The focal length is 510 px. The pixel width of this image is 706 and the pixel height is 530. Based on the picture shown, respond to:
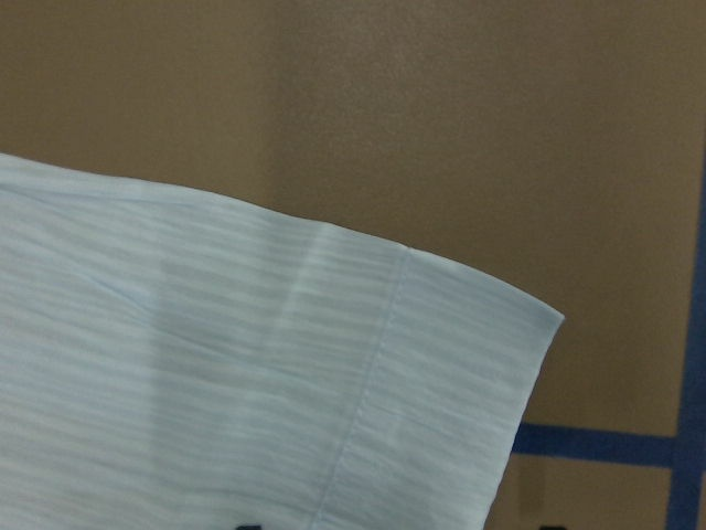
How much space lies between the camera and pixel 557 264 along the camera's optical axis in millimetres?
161

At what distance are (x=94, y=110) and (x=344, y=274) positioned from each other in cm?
9.5

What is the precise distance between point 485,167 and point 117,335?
0.127 m

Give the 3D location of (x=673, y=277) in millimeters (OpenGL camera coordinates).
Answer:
(101, -5, -160)

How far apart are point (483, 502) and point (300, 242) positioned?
100mm

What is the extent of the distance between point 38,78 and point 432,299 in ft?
0.471

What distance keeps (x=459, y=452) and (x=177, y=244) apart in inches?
4.32

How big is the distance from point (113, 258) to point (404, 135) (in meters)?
0.100

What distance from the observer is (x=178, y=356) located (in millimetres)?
160

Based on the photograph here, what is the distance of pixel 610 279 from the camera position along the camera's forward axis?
0.526 ft

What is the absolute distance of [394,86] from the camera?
16.2 cm

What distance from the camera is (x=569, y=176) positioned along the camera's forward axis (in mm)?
161

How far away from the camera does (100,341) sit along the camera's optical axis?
16.0cm

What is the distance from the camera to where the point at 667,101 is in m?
0.162

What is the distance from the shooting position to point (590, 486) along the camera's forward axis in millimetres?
159

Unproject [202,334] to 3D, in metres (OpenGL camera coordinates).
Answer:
(-0.048, -0.022, -0.160)

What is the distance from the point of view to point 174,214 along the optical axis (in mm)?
161

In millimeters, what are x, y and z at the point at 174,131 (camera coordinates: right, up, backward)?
(-57, 42, -161)
